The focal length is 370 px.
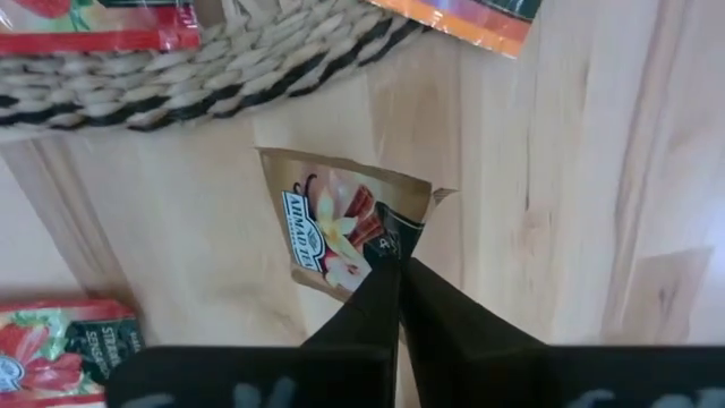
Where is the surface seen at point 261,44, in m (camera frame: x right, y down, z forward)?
(-0.033, -0.052, 0.119)

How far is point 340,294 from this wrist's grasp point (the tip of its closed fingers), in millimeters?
29

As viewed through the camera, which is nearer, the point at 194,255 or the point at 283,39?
the point at 283,39

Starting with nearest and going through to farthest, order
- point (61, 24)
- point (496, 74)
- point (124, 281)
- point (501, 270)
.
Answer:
1. point (61, 24)
2. point (496, 74)
3. point (124, 281)
4. point (501, 270)

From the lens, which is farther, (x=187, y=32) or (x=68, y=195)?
(x=68, y=195)

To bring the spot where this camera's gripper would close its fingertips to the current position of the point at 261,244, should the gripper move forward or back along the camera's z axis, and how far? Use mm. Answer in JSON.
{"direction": "forward", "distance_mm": 47}

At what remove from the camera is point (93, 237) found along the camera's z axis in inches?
5.83

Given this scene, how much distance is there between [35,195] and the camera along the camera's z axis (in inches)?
5.44

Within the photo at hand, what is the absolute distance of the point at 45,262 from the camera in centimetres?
15.0

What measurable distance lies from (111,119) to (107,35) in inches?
1.05

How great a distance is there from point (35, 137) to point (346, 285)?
0.386 feet

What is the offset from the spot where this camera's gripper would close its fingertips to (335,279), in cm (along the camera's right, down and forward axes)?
(-2.0, 0.7, 1.8)

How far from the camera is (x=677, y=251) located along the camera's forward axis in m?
0.19

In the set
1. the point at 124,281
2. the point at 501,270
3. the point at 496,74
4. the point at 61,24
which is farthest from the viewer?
the point at 501,270

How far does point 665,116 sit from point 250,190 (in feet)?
0.57

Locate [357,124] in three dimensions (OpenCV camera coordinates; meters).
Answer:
(-0.002, -0.030, 0.138)

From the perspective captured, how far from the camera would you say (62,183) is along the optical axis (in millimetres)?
137

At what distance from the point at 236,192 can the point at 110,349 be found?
95 millimetres

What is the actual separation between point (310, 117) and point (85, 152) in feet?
0.27

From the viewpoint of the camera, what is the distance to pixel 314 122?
0.447 ft

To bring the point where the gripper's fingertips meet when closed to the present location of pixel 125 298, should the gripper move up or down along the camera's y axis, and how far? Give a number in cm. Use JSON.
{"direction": "down", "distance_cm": 2.3}

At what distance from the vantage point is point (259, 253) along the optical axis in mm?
158

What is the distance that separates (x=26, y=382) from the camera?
0.535ft

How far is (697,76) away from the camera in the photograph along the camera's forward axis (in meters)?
0.15

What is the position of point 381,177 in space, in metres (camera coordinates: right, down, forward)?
(0.005, -0.008, 0.105)

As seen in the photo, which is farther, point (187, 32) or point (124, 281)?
point (124, 281)

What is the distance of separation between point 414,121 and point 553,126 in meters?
0.06
